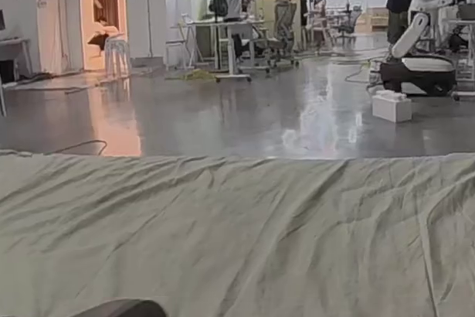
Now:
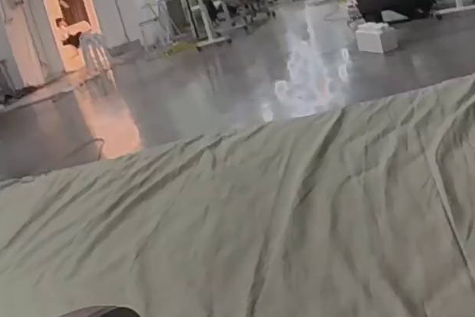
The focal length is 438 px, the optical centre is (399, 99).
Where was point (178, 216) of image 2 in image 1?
[165, 223]
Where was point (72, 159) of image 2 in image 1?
[72, 150]
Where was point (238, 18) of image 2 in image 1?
[262, 60]
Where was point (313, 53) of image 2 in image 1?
[328, 109]
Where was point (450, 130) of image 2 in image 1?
[446, 198]
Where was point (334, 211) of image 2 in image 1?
[318, 250]
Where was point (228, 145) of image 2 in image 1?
[228, 170]
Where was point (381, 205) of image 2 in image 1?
[365, 253]
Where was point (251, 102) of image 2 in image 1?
[257, 143]
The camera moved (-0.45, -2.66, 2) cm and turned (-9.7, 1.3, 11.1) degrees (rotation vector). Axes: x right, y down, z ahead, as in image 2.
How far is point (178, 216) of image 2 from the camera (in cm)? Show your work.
Match in image 1: (165, 223)
Lens distortion: too large to triangulate
Depth by eye ≈ 67.7 cm
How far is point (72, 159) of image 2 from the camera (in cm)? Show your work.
Match in image 1: (72, 150)
Lens distortion: too large to triangulate
Depth by eye ≈ 255.2 cm
